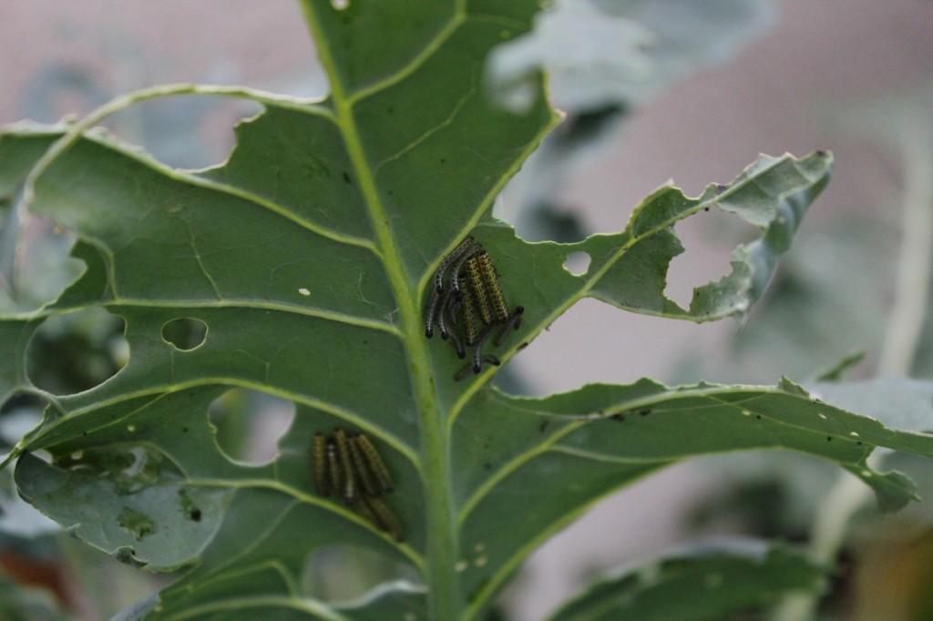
[request] Next, the distance between the group of caterpillars at <469, 304> and pixel <50, 151>. [centimetres]
[reply] 14.9
[request] Given pixel <543, 508> and the group of caterpillars at <469, 304>, return the one closer to the camera.
[reply] group of caterpillars at <469, 304>
[request] Please report the distance between the lens and pixel <228, 266>. [centimetres]
[reply] 44.7
[request] Tell me the distance from the viewpoint to pixel <443, 6>. [centimetres]
[reply] 40.1
[request] Now find how far pixel <228, 266> is from pixel <543, 508>. [centimetres]
[reply] 17.4
[request] Can you tell how far pixel <50, 151> is from the camera (centimetres)?
[reply] 41.2
